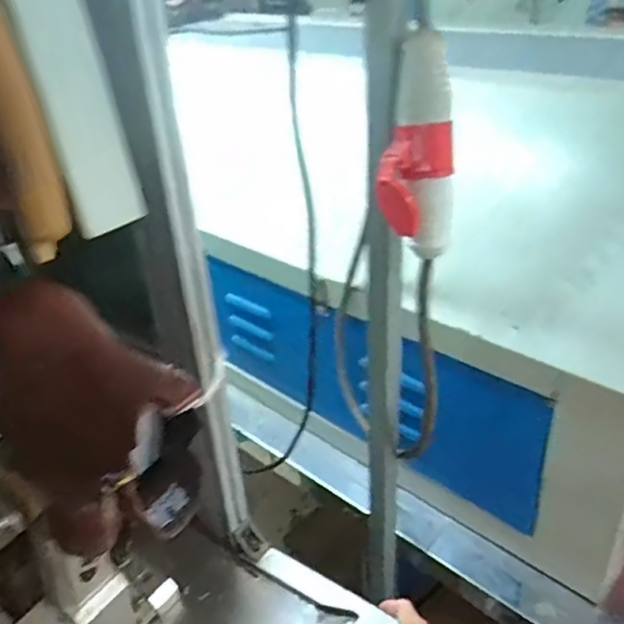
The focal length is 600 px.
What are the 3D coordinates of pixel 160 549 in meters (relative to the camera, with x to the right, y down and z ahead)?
(-0.187, 0.293, 0.739)

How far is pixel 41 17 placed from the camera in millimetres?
335

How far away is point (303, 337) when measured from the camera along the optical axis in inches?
40.64

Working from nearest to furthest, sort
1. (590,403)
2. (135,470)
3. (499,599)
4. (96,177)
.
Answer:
(135,470) → (96,177) → (590,403) → (499,599)

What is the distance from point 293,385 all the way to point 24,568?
60.3cm

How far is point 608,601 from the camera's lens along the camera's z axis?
0.791m

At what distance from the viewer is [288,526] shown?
188.6 cm

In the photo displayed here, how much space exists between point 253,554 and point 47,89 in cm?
59.8

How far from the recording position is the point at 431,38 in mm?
496

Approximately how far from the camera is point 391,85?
53.9 centimetres

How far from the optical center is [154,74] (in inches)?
18.64

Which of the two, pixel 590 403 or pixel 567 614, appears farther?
pixel 567 614

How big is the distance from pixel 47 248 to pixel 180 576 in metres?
0.518

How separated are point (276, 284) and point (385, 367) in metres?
0.331

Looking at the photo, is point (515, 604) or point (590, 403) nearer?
point (590, 403)

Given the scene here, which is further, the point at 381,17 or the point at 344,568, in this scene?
the point at 344,568

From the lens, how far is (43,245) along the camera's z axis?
373 mm

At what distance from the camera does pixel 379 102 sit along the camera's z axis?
556mm

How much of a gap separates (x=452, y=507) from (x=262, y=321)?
454 mm

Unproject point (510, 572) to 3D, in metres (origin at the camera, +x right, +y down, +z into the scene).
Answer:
(0.283, 0.371, 0.851)

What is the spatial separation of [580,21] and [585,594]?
2.434m

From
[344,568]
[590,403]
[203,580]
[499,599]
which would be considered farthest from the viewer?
[344,568]

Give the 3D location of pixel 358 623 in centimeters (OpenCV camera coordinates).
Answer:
(5.2, 34.7, 66.7)
